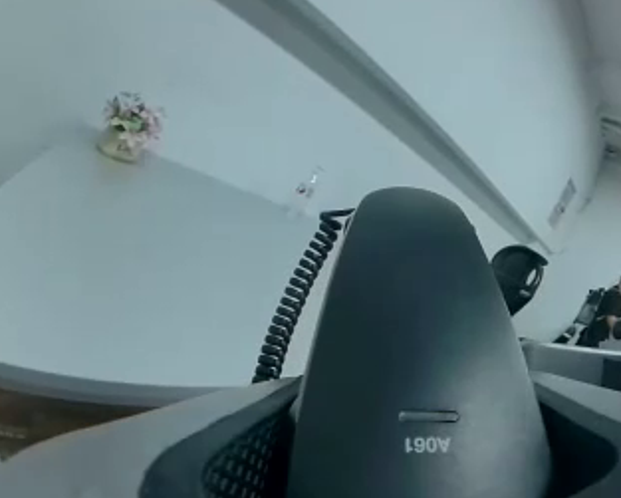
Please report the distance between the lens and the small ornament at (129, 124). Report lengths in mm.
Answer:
736
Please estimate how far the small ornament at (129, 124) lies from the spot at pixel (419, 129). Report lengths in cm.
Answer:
126.1
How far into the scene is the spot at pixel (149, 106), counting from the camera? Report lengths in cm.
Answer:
77.9
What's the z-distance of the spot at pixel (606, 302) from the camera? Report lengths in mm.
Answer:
1662
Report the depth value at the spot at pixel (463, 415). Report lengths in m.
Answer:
0.071
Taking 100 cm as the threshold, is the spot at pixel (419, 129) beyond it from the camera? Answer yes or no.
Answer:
Yes.
